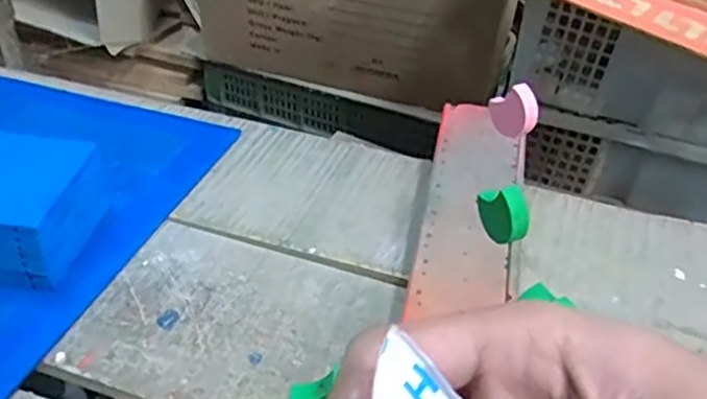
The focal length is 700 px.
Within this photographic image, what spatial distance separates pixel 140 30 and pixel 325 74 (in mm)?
457

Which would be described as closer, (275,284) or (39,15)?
(275,284)

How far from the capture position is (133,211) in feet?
2.162

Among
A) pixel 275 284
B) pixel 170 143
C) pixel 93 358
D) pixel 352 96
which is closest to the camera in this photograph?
pixel 93 358

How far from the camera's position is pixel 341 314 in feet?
1.892

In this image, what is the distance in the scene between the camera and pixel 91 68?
1671mm

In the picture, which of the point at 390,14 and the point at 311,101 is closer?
the point at 390,14

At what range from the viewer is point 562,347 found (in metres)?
0.171

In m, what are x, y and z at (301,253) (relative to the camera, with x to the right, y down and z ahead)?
(-0.046, 0.048, 0.628)

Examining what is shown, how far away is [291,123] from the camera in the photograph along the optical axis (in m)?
1.539

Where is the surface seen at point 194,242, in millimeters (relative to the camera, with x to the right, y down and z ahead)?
(-145, 39, 637)

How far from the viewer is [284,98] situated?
4.907 ft

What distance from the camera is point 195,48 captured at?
4.890 ft

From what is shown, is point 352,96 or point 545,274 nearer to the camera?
point 545,274

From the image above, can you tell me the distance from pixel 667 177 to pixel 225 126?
0.537m

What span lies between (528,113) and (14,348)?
1.423 ft

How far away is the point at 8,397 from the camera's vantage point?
0.512m

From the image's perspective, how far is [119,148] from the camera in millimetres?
740

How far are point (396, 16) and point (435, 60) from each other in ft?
0.361

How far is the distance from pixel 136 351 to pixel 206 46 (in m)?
1.020

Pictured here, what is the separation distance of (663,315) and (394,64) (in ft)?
2.801

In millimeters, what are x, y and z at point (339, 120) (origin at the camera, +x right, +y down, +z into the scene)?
(-30, -165, 1471)

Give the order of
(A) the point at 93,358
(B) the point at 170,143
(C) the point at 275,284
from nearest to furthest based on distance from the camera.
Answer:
(A) the point at 93,358 < (C) the point at 275,284 < (B) the point at 170,143
